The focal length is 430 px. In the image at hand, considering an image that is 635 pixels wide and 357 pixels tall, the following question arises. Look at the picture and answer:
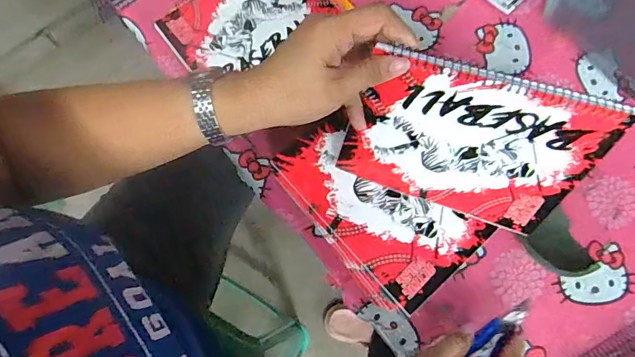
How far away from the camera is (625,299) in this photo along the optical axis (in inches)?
20.07

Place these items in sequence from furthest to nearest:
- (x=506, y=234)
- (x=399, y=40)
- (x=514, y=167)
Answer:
(x=506, y=234) → (x=514, y=167) → (x=399, y=40)

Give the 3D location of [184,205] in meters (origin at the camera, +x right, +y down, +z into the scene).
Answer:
(-0.172, 0.035, 0.557)

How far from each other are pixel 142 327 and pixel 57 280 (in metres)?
0.06

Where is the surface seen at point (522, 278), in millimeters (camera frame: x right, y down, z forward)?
(238, 116, 513)

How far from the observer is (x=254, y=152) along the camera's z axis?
54.0cm

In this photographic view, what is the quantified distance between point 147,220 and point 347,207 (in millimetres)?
272

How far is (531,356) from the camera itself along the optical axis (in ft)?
1.62

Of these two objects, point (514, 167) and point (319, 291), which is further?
point (319, 291)

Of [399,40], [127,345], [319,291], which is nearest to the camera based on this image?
[127,345]

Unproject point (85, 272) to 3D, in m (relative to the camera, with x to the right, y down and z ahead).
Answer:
(-0.136, 0.055, 0.250)

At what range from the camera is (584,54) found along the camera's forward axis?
0.59 m

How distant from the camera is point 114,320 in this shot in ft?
0.81

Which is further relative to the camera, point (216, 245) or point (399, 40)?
point (216, 245)

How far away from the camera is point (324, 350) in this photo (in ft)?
3.64

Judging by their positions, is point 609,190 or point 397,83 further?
point 609,190

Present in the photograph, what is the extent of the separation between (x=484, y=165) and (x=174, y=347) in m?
0.28

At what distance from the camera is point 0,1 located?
108.7 cm

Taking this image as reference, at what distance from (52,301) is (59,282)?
13 mm

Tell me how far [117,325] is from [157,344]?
29 mm

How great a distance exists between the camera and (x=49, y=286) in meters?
0.23

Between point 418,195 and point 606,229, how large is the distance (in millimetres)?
275

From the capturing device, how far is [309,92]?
1.002 feet
